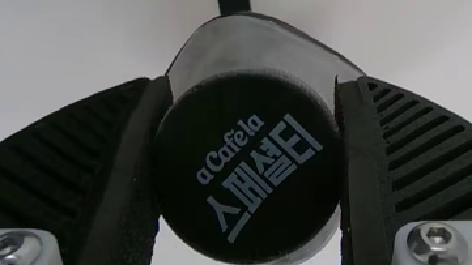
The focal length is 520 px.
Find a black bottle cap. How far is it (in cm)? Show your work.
Pixel: (247, 154)
Edge pixels: (242, 262), (251, 72)
Apparent size = √((251 - 242)² + (262 - 72)²) = 190 px
Real size ≈ 3.7 cm
Depth = focal length × real size / apparent size = 520 × 3.7 / 190 = 10.1 cm
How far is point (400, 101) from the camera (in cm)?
10.5
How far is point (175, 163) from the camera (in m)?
0.098
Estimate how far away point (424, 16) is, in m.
0.305
